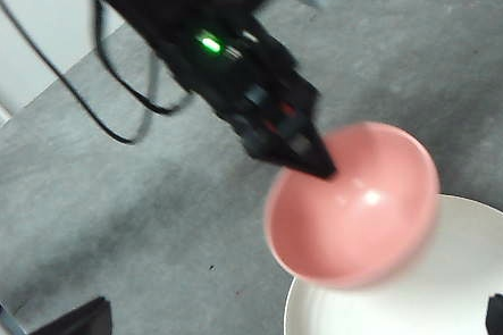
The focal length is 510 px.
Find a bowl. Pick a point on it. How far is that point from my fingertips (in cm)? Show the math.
Where the fingertips would meet: at (302, 312), depth ≈ 12.3 cm
Bowl: at (352, 208), depth ≈ 38.3 cm
Forward = object depth - fingertip depth = 38.3 - 12.3 = 26.0 cm
Right of the fingertips ≈ 4.0 cm
Down from the fingertips ≈ -1.5 cm
Straight-line distance = sqrt(forward^2 + right^2 + down^2) = sqrt(26.0^2 + 4.0^2 + (-1.5)^2) = 26.3 cm
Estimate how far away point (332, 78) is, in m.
0.595
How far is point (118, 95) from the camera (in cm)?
71.9
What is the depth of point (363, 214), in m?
0.379
